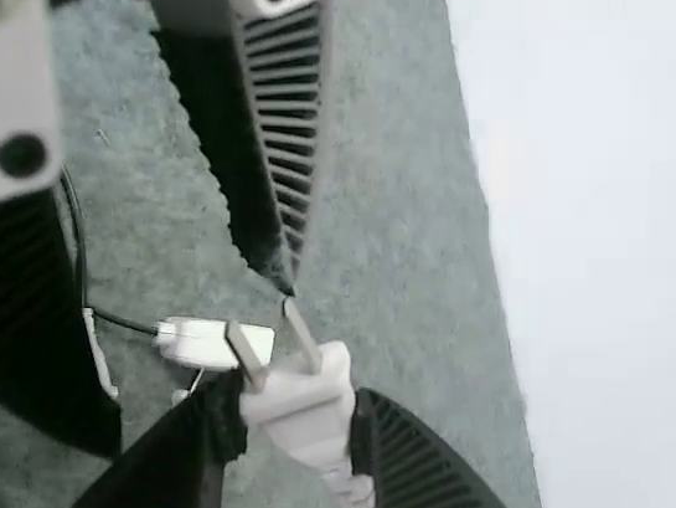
the surface at (117,83) vs the white two-prong plug at (302,410) closest	the white two-prong plug at (302,410)
the surface at (102,181) vs the surface at (395,254) closest	the surface at (102,181)
the surface at (24,506) vs the surface at (357,286) closest	the surface at (24,506)
